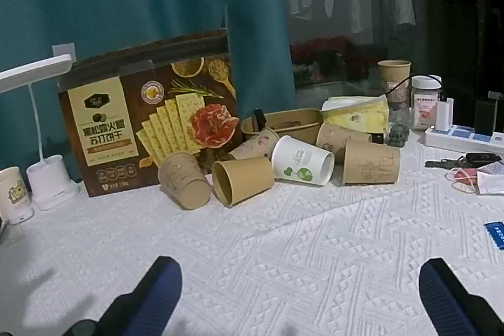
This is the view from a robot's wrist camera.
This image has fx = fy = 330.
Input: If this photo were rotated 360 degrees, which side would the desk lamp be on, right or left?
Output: Left.
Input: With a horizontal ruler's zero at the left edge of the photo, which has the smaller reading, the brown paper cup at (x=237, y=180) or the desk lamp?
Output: The desk lamp.
